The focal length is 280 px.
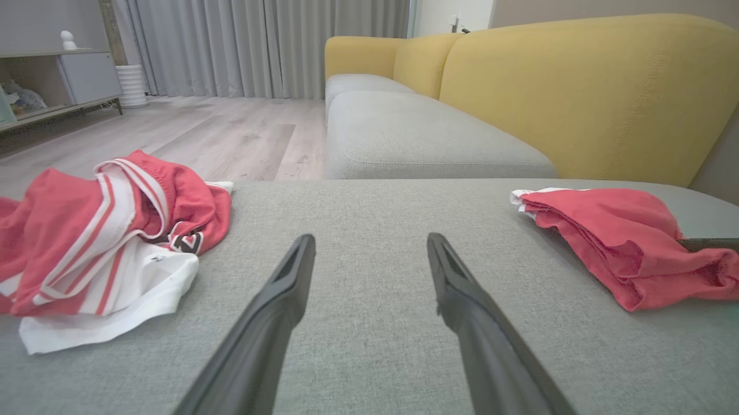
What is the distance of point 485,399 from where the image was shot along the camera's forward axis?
0.062 meters

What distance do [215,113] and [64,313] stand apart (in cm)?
279.3

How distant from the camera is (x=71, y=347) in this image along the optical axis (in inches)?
6.54

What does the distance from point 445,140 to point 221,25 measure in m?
3.441

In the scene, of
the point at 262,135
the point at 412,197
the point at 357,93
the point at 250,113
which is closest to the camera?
the point at 412,197

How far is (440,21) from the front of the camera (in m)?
2.289

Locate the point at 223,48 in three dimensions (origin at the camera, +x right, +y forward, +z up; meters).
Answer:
(-1.615, 3.057, 1.912)

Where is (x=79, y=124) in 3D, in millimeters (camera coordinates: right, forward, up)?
(-2152, 1984, 710)

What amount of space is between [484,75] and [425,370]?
4.079ft

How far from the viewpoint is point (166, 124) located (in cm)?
207.5

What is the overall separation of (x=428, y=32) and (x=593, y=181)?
2701mm

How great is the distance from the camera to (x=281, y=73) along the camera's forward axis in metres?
3.267

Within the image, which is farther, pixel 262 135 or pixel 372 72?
pixel 372 72

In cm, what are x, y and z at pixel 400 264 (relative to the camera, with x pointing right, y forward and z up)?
(2.6, 24.1, -3.8)

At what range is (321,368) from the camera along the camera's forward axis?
0.165 metres

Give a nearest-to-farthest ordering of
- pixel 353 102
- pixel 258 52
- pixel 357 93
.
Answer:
1. pixel 353 102
2. pixel 357 93
3. pixel 258 52

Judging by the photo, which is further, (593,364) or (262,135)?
(262,135)

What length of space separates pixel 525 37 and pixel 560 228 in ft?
3.143

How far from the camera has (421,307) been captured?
0.672 ft

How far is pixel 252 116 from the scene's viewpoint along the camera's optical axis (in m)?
2.449

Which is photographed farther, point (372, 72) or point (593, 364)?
point (372, 72)

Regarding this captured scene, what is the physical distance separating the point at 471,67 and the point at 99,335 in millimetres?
1423

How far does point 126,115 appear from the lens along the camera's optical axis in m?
2.266
